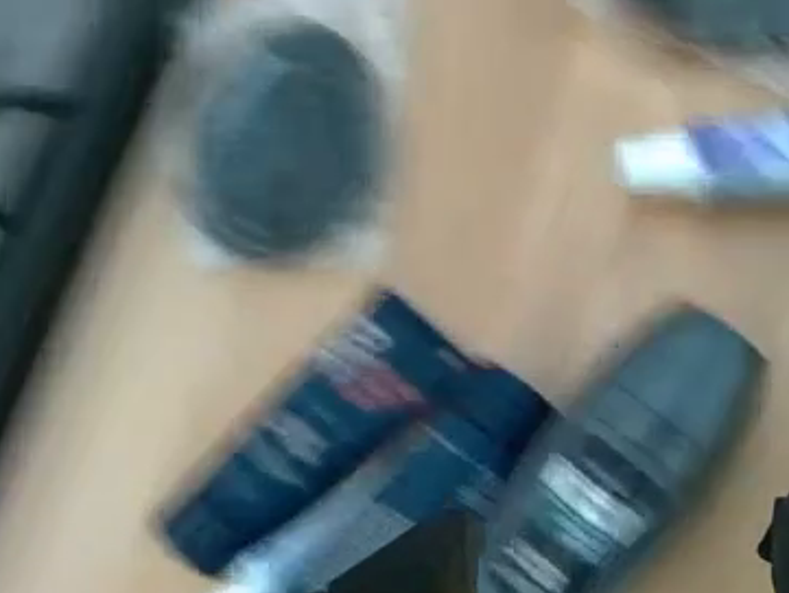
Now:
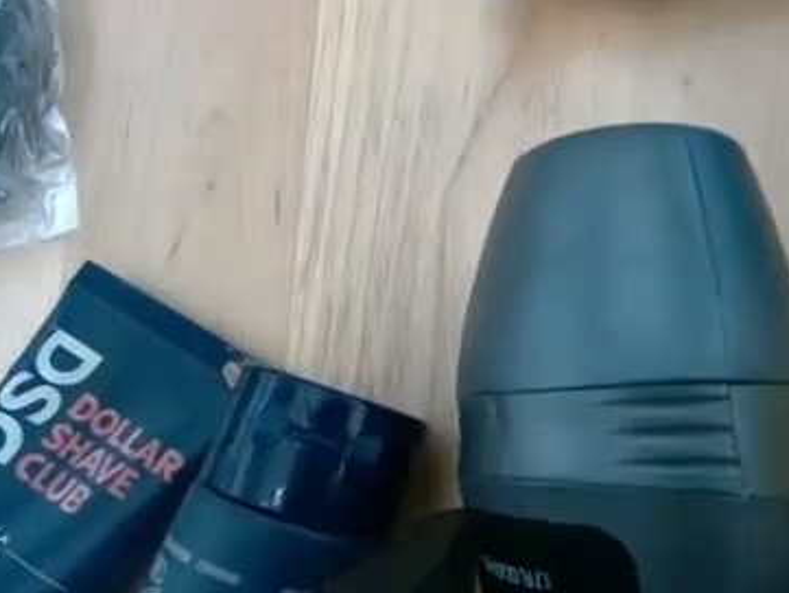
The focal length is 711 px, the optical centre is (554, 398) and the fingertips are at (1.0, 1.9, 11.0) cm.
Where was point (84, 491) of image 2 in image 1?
[372, 403]
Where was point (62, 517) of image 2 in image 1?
[359, 413]
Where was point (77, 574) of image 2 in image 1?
[362, 441]
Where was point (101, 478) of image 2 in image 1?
[382, 399]
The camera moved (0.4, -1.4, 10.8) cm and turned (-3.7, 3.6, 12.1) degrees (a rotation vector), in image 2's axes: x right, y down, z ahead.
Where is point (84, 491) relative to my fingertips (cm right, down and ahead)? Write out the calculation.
Same point in image 1: (372, 403)
Lens distortion: small
Without the rotation = (372, 403) rotated by (3.7, -3.6, -12.1) degrees = (324, 401)
Disparity in x = 324 - 84 = 240 px
Pixels from centre = 324 - 554 = -230 px
Depth = (focal length × move right - pixels from centre × move ahead) / disparity = (711 × 0.4 - (-230) × 10.8) / 240 = (284.4 - (-2484)) / 240 = 2768.4 / 240 = 11.5 cm
Right of the camera = (x - centre x) × depth / focal length = (84 - 554) × 11.5 / 711 = -7.6 cm
Down from the camera = (y - centre y) × depth / focal length = (491 - 398) × 11.5 / 711 = 1.5 cm
From the fingertips = (right, down, depth) - fingertips = (-7.6, 1.5, 11.5) - (1.0, 1.9, 11.0) = (-8.6, -0.4, 0.5) cm
If I closed now, would that point be between the fingertips? no
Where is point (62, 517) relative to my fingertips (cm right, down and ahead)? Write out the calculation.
Same point in image 1: (359, 413)
Lens distortion: small
Without the rotation = (359, 413) rotated by (3.7, -3.6, -12.1) degrees = (313, 413)
Disparity in x = 313 - 62 = 251 px
Pixels from centre = 313 - 554 = -241 px
Depth = (focal length × move right - pixels from centre × move ahead) / disparity = (711 × 0.4 - (-241) × 10.8) / 251 = (284.4 - (-2602.8)) / 251 = 2887.2 / 251 = 11.5 cm
Right of the camera ≈ -8.1 cm
Down from the camera ≈ 2.0 cm
From the fingertips = (right, down, depth) - fingertips = (-8.1, 2.0, 11.5) - (1.0, 1.9, 11.0) = (-9.1, 0.1, 0.5) cm
If I closed now, would that point be between the fingertips? no
